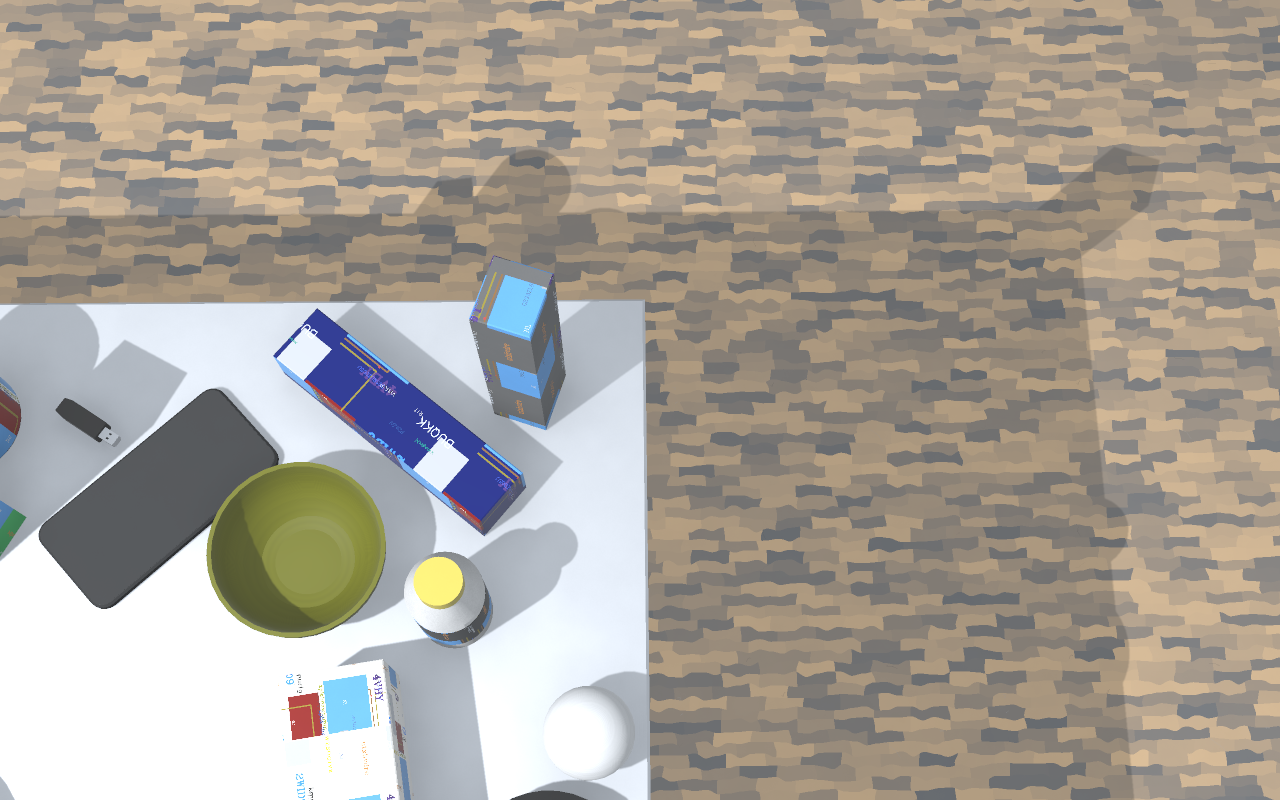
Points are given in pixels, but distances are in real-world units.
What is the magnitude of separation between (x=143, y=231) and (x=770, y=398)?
2.794 ft

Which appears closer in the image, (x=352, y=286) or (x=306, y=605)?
(x=306, y=605)

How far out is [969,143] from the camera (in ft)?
7.12

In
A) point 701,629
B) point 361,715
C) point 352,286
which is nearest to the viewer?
point 361,715

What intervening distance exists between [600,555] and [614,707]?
0.390 feet

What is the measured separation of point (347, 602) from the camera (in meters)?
1.07

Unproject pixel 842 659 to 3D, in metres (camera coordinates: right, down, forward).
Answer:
(0.246, 0.316, 1.964)

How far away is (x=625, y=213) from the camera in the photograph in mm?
2137

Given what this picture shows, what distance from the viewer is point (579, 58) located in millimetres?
2205

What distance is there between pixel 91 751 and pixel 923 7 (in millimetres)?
1599

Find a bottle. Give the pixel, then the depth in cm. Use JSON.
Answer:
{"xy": [448, 599], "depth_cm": 97.5}

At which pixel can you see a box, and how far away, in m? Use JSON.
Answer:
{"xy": [519, 341], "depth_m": 0.946}

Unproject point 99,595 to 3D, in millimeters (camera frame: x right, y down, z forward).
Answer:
(-359, 130, 1072)

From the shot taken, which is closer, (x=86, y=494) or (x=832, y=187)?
(x=86, y=494)

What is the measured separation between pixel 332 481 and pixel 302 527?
0.04m

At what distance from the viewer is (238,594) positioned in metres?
1.06

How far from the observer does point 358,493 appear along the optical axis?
1.06 metres

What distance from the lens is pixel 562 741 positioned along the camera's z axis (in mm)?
1002

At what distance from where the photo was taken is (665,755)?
1.93 meters
